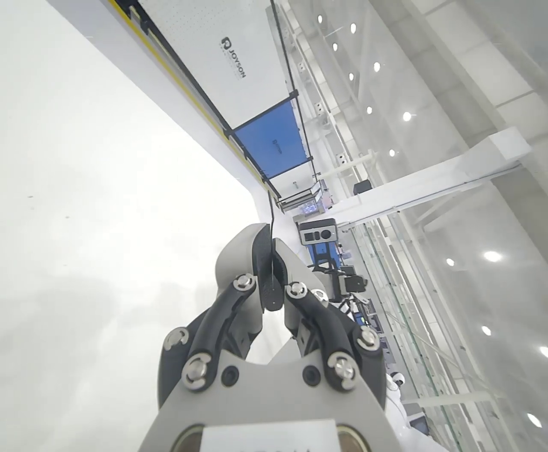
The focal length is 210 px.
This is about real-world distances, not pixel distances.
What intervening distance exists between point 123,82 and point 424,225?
17.236ft

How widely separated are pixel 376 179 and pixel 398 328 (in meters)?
3.511

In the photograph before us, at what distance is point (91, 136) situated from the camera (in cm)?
24.7

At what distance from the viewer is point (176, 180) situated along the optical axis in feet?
1.249

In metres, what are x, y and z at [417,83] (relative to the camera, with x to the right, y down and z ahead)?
(2.457, -2.618, 3.169)

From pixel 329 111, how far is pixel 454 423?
23.250ft

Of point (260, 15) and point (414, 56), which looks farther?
point (414, 56)

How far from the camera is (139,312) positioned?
230mm

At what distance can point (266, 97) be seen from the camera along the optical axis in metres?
2.192

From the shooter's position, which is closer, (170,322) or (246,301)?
(246,301)

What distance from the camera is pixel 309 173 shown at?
3.563 m

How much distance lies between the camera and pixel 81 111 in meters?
0.243

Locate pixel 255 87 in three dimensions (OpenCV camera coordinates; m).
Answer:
(-0.163, -1.639, 2.077)

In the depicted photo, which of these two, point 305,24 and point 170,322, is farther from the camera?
point 305,24

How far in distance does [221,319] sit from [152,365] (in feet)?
0.722

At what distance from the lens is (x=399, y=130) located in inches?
149.60

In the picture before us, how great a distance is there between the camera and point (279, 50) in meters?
1.856

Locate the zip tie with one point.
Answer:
(271,209)
